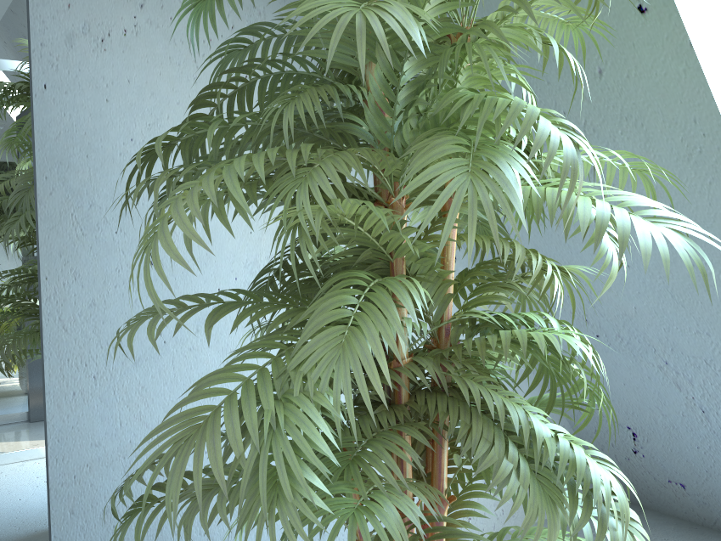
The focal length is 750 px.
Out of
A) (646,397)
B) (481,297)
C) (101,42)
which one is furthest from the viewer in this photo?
(646,397)

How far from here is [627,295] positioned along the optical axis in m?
2.28

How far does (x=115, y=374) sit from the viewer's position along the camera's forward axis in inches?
80.6

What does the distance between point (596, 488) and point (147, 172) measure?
816 mm

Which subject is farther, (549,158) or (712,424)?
(712,424)

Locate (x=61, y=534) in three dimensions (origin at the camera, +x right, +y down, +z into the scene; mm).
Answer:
(-780, 689, 1979)

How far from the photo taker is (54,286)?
1957mm

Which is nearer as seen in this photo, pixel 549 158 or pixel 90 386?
pixel 549 158

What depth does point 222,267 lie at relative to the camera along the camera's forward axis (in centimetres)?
221

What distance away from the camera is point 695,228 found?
907 mm

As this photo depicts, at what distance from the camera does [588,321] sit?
250 centimetres

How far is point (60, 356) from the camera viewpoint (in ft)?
6.46

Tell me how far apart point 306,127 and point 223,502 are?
57 centimetres

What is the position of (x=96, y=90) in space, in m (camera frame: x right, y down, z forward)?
(-0.70, -0.48, 2.00)

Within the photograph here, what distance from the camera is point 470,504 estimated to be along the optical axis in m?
1.31

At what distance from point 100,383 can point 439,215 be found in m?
1.20

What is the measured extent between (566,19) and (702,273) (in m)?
0.70

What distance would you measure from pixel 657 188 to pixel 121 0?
1504mm

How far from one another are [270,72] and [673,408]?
6.13 ft

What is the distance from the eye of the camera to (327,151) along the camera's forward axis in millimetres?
1070

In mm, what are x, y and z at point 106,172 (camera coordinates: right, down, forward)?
(-680, -262, 2023)

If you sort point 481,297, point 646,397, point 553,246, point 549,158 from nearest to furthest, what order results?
point 549,158 < point 481,297 < point 553,246 < point 646,397

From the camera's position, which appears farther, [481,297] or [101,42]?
[101,42]
